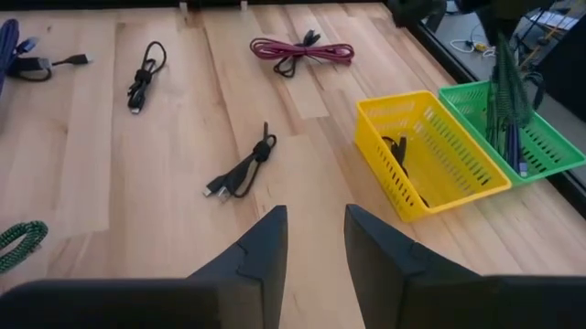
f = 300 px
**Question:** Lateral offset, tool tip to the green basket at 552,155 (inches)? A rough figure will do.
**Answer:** right: 12 inches

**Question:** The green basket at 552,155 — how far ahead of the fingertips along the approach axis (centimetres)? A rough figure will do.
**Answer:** around 25 centimetres

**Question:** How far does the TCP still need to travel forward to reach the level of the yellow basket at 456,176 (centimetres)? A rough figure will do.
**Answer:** around 23 centimetres

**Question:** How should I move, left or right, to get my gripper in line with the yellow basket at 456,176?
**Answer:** right

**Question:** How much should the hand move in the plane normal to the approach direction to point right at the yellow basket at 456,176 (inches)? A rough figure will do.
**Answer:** right: 7 inches; down: 3 inches

